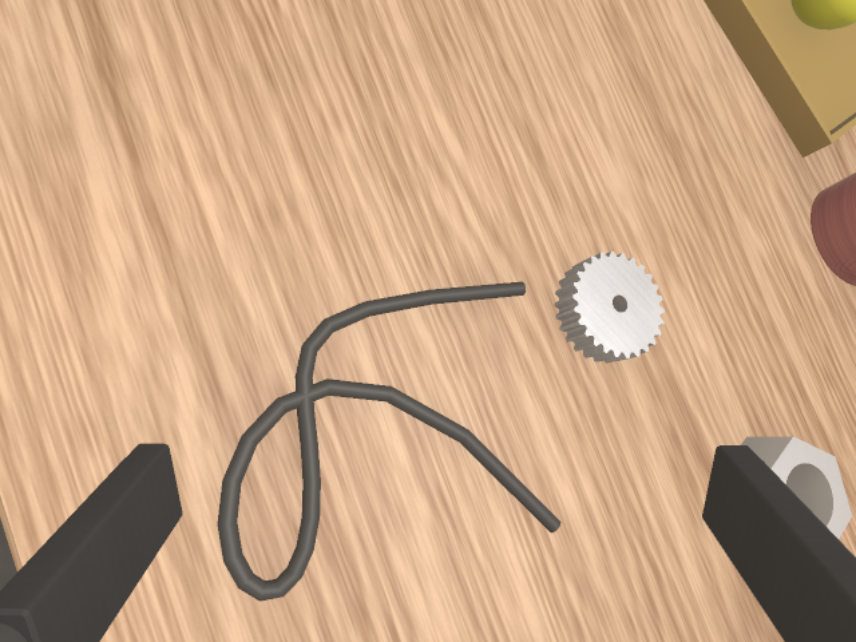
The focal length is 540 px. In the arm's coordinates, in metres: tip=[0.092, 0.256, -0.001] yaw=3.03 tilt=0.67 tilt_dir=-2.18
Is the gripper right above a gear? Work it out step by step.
Gear: pixel (597, 313)
Going straight down, the gripper lands at: (362, 466)
Offset right in the picture: about 0.082 m
Offset up in the picture: about 0.053 m
Picture right, in the arm's axes = (cos(yaw), sin(yaw)) = (cos(3.03), sin(3.03)) = (-0.994, 0.111)
Picture up, in the arm's axes = (-sin(yaw), cos(yaw)) = (-0.111, -0.994)
Move = offset right * picture right + offset up * picture up = 0.082 * (-0.994, 0.111) + 0.053 * (-0.111, -0.994) = (-0.087, -0.044) m
Goal = tip + move = (0.092, 0.256) + (-0.087, -0.044) = (0.005, 0.212) m
Distance to move = sqrt((-0.087)^2 + (-0.044)^2) = 0.097 m
Lined up (within 0.02 m)? 0.097 >= 0.02, so no
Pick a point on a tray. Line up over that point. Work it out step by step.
Tray: pixel (807, 58)
Going straight down, the gripper lands at: (362, 466)
Offset right in the picture: about 0.232 m
Offset up in the picture: about 0.207 m
Picture right, in the arm's axes = (cos(yaw), sin(yaw)) = (cos(3.03), sin(3.03)) = (-0.994, 0.111)
Picture up, in the arm's axes = (-sin(yaw), cos(yaw)) = (-0.111, -0.994)
Move = offset right * picture right + offset up * picture up = 0.232 * (-0.994, 0.111) + 0.207 * (-0.111, -0.994) = (-0.254, -0.180) m
Goal = tip + move = (0.092, 0.256) + (-0.254, -0.180) = (-0.162, 0.076) m
Distance to move = sqrt((-0.254)^2 + (-0.180)^2) = 0.311 m
Lined up before moving (within 0.02 m)? 0.311 >= 0.02, so no
